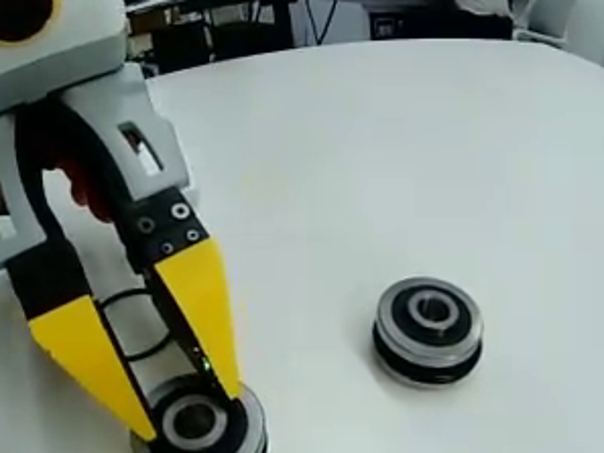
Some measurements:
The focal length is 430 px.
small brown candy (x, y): Not found.
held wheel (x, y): <202, 429>
